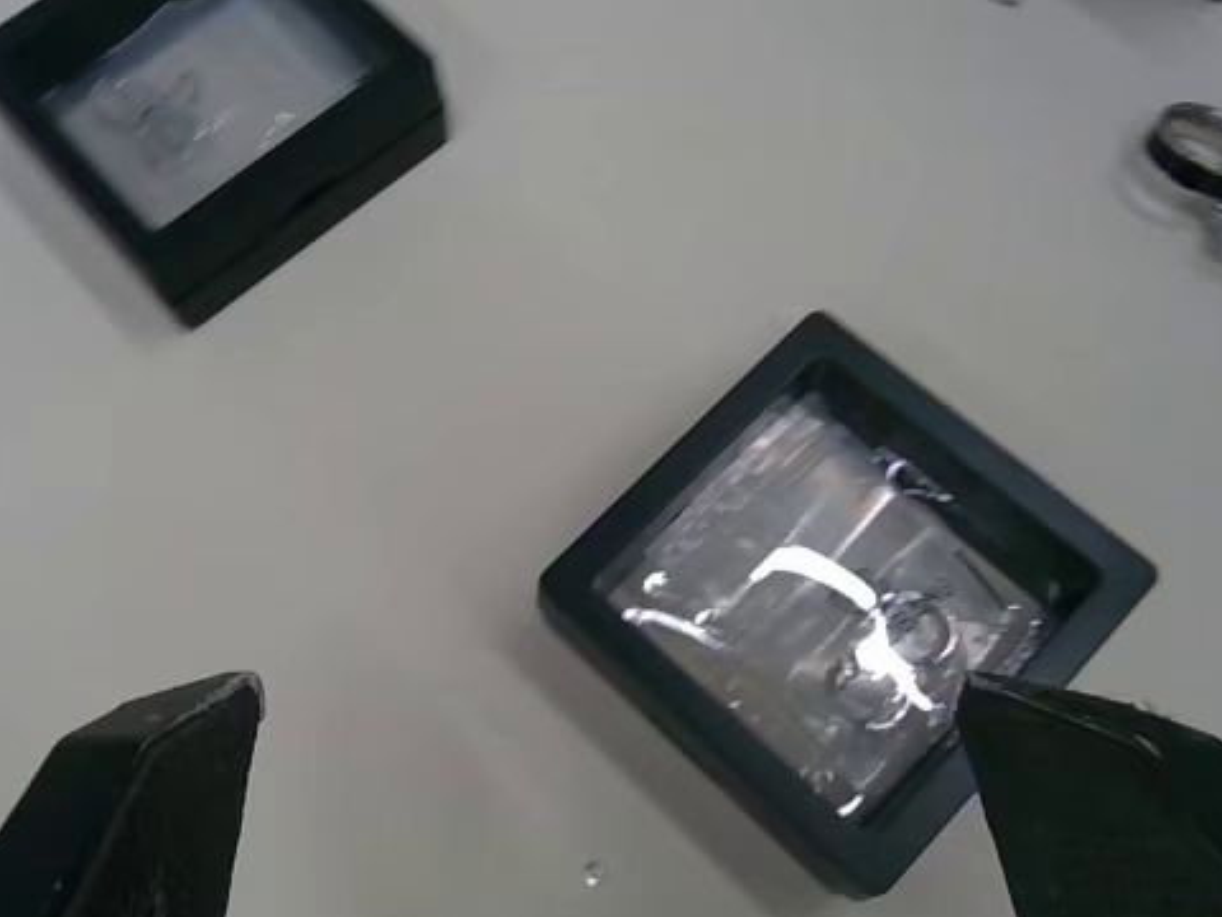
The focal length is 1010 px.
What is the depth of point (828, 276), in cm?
19.1
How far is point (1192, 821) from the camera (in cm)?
6.7
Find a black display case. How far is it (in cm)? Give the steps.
Pixel: (793, 594)
Opposite edges: (694, 758), (977, 430)
Size in pixels = sqrt((977 - 694)**2 + (758 - 430)**2) = 433 px
True size ~ 7.0 cm
Depth = focal length * true size / size in pixels = 1010 * 7.0 / 433 = 16.3 cm
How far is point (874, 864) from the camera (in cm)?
14.1
